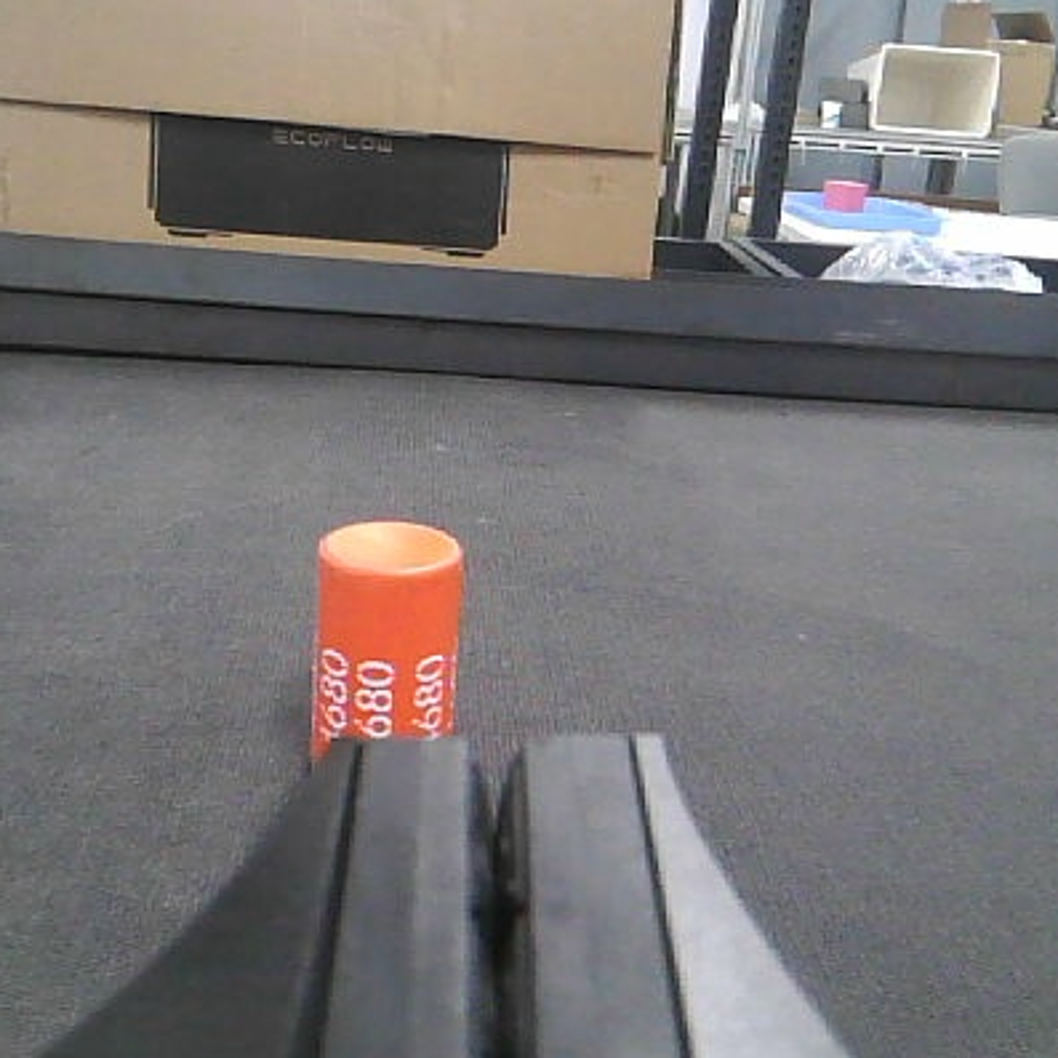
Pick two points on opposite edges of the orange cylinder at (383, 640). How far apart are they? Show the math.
Real size ≈ 4.3 cm
Edge pixels: (319, 637), (457, 644)
Size in the image = √((457 − 319)² + (644 − 637)²) = 138 px
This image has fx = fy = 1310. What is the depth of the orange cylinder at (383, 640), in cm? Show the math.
Depth = focal length × real size / size in the image = 1310 × 4.3 / 138 = 40.8 cm
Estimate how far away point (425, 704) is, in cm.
41.2
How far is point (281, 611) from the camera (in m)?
0.540
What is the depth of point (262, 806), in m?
0.404
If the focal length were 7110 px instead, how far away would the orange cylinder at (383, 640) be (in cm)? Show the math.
Depth = focal length × real size / size in the image = 7110 × 4.3 / 138 = 221.5 cm
